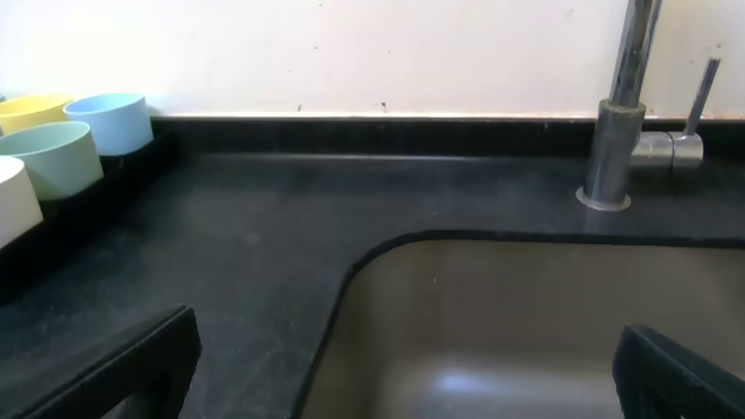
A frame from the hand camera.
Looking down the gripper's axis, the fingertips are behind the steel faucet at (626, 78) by 11.2 inches.
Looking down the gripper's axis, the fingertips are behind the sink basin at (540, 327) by 8.7 inches.
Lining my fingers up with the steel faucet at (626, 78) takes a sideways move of 6.9 inches right.
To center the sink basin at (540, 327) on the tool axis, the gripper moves 4.7 inches right and 9.0 inches down.
